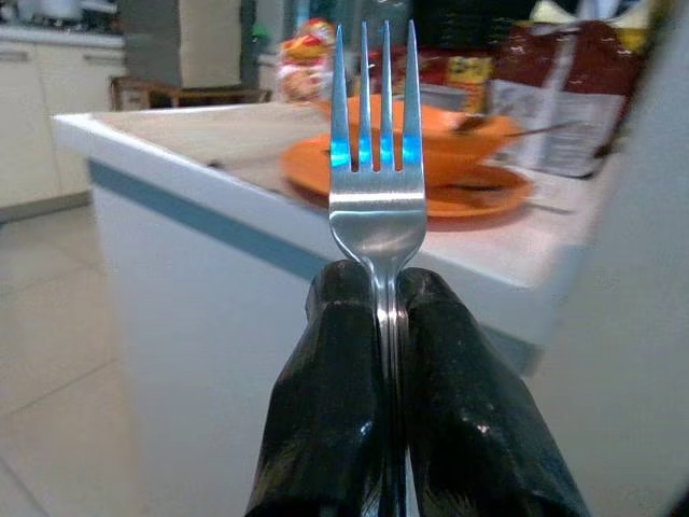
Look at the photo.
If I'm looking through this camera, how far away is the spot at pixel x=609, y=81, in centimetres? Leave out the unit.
43.3
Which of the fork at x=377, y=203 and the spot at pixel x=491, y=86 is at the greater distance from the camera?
spot at pixel x=491, y=86
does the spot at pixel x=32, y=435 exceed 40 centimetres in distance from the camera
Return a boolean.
True
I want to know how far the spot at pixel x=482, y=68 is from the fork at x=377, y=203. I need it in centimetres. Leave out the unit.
49.5
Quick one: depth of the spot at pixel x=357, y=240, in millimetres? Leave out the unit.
111
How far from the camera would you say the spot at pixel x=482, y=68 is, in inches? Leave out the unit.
20.9
